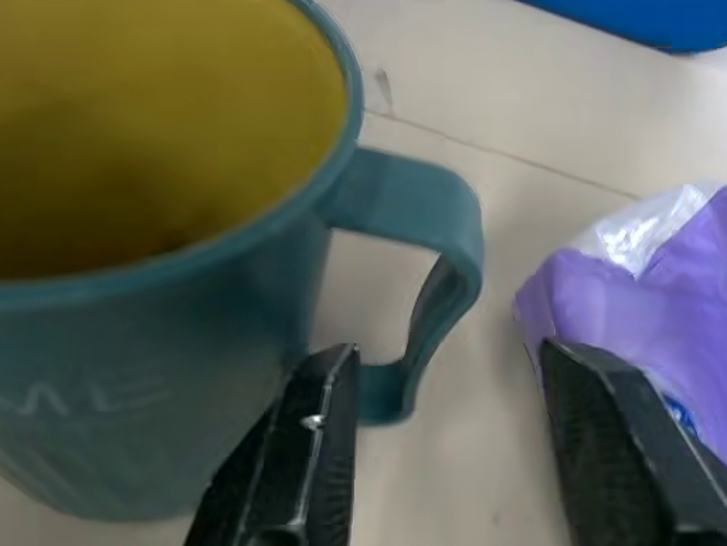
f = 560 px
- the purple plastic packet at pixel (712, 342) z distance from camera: 14.1 centimeters
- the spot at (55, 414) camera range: 7.4 centimeters
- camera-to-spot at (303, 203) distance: 7.4 centimeters
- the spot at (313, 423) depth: 6.9 centimeters
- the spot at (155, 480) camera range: 9.7 centimeters
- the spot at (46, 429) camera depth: 7.6 centimeters
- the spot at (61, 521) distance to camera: 10.9 centimeters
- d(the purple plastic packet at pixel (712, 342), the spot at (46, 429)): 15.0 centimeters
